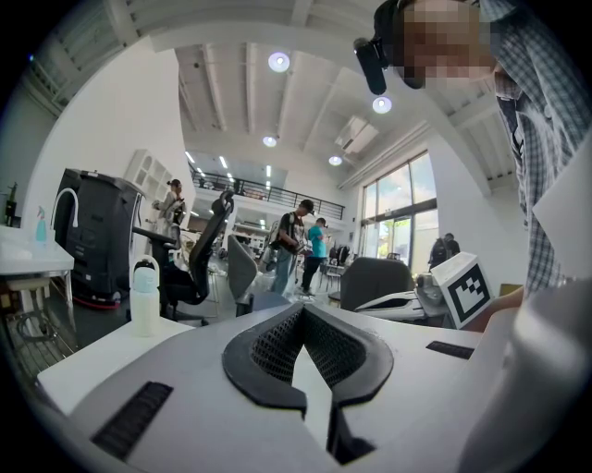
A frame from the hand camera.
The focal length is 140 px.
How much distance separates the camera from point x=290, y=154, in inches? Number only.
231.0
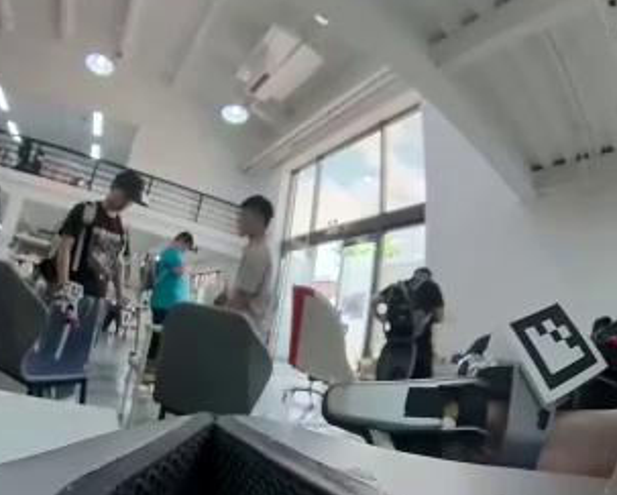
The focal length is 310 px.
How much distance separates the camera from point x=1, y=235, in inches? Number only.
142.9
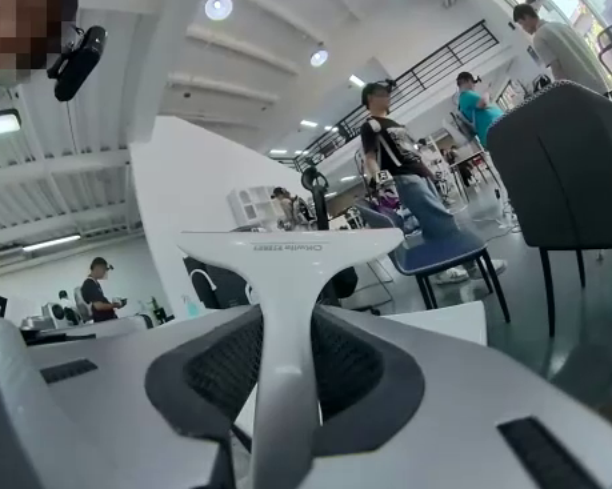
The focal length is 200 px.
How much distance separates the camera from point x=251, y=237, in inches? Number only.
4.5
